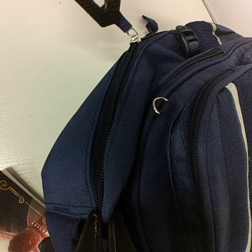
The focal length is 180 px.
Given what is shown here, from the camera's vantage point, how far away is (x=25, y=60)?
0.18 meters

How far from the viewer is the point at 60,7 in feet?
0.70

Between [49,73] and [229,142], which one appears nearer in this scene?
[229,142]

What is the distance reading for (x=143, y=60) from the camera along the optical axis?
5.39 inches

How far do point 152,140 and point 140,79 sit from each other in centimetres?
4.5

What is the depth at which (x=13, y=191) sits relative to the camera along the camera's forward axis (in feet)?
0.49

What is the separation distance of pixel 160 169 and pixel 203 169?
30 mm

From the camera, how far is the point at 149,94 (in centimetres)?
13.8

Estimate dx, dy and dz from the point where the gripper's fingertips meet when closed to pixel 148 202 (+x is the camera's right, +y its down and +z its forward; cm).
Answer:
(2.3, 0.1, 2.3)

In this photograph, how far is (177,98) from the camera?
0.14 meters

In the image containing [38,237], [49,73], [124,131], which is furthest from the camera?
[49,73]

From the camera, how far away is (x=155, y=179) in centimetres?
12.1

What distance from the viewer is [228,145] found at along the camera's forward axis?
0.409ft

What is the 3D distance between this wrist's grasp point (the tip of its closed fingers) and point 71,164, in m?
0.04

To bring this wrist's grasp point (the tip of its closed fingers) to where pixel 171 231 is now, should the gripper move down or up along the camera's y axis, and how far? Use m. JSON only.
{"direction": "down", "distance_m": 0.023}

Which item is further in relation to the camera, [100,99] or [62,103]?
[62,103]

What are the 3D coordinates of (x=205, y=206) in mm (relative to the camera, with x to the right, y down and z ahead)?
(55, 54, 108)

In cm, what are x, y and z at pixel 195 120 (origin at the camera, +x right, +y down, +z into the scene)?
(5.1, -0.4, 12.6)

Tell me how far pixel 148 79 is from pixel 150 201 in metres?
0.09

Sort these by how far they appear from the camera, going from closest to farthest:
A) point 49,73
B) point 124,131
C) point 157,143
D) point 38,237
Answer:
point 124,131 < point 157,143 < point 38,237 < point 49,73

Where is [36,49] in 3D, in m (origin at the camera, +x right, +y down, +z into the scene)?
(-0.109, -0.096, 0.193)

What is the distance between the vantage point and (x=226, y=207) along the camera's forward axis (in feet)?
0.36

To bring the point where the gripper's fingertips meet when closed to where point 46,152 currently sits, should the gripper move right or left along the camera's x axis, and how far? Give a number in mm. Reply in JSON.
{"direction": "left", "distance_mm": 80}

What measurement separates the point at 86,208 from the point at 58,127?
0.398 feet

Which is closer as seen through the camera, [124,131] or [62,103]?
[124,131]

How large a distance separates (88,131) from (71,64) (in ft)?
0.45
